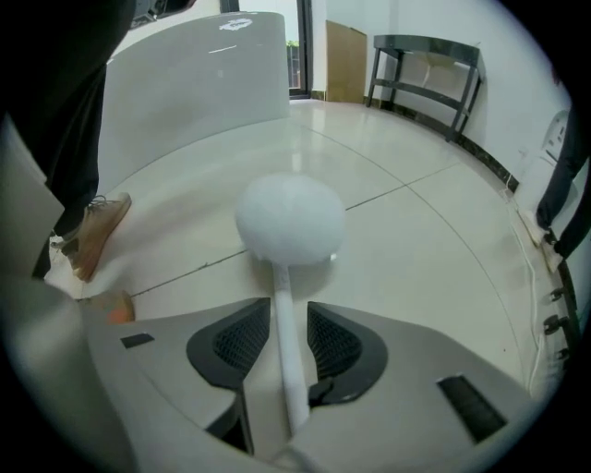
distance the spot at pixel (343, 293) and the ball located at (289, 220)
A) 6.7 centimeters
B) 9.5 centimeters
B
The spot at pixel (296, 285) or the ball located at (289, 220), which one's closer?
A) the ball located at (289, 220)
B) the spot at pixel (296, 285)
A
what is distance of the spot at pixel (403, 136) to the camera
A) 27.9 centimeters
B) 49.3 centimeters
B
Tell me the distance between the camera and the spot at pixel (184, 295).
A) 21.9 centimeters
B) 13.7 centimeters
C) 8.6 centimeters
D) 5.4 centimeters
B
Range to the spot at pixel (176, 264)?
A) 16.0 centimeters
B) 22.7 centimeters
A
